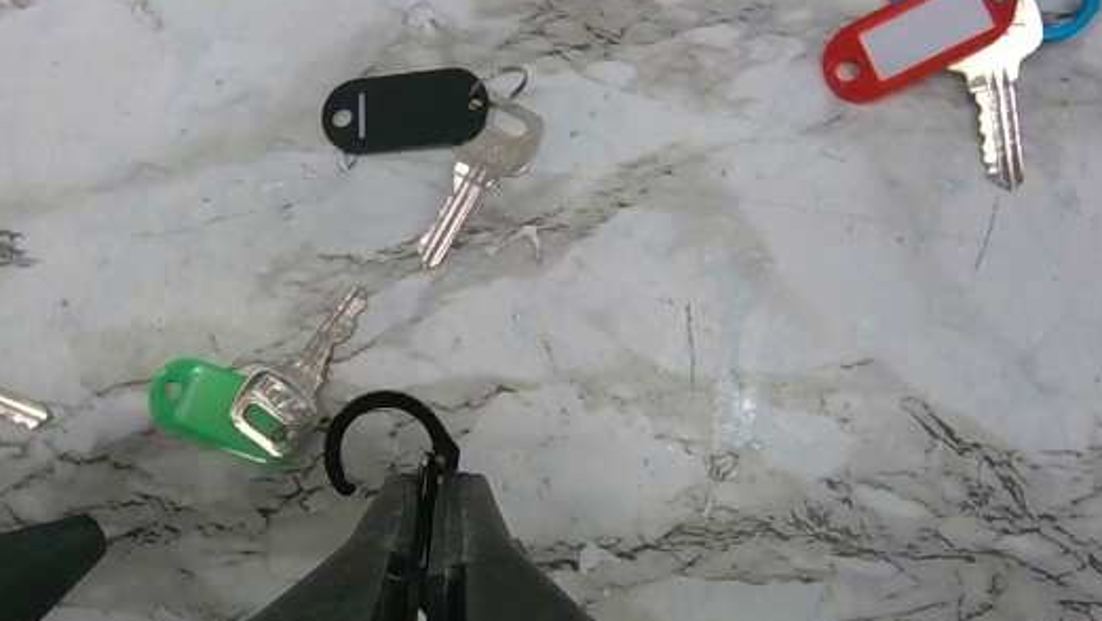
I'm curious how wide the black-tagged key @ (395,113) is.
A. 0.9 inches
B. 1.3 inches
A.
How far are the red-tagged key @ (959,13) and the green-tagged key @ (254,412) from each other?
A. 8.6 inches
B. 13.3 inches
A.
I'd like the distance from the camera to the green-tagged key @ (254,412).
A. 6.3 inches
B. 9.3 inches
B.
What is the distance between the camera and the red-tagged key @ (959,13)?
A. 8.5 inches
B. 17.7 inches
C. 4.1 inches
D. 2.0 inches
A.
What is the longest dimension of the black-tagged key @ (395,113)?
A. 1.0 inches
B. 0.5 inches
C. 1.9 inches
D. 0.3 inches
C.
